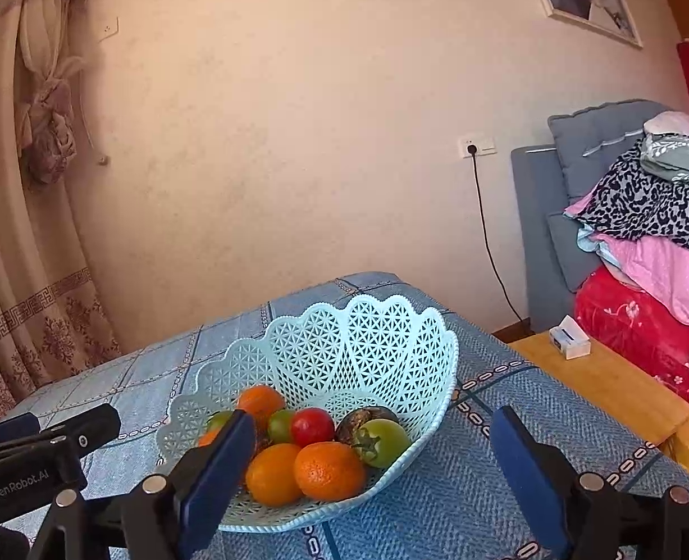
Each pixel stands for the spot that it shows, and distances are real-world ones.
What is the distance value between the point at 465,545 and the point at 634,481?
10.4 cm

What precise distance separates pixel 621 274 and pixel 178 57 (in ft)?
5.857

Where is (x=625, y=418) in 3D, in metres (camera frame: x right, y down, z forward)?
(0.683, 0.318, 0.582)

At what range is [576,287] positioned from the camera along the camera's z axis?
1.192m

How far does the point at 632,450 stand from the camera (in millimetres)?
133

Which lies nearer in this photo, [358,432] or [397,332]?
[358,432]

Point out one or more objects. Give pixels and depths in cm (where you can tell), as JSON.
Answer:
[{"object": "small white box", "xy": [570, 337], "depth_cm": 88.6}, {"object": "dark brown fruit", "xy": [360, 418]}, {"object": "red tomato", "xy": [312, 426], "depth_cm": 20.1}, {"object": "pale blue lattice basket", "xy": [354, 341], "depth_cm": 29.9}, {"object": "cord", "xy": [485, 231]}, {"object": "wooden side table", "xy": [612, 375], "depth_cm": 72.8}]

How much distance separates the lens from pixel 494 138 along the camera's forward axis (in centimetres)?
129.9

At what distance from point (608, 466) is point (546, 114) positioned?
1698 millimetres

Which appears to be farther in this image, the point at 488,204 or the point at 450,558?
the point at 488,204

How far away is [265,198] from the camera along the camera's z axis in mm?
1163

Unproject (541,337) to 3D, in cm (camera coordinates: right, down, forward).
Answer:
(65.8, 18.0, 101.4)

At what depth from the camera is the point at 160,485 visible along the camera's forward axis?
0.064 meters

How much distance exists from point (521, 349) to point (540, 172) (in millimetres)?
799

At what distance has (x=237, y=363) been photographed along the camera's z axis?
0.299 meters

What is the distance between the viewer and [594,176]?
1.141m

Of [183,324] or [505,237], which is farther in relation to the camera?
[505,237]

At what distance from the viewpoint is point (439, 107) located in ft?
4.014
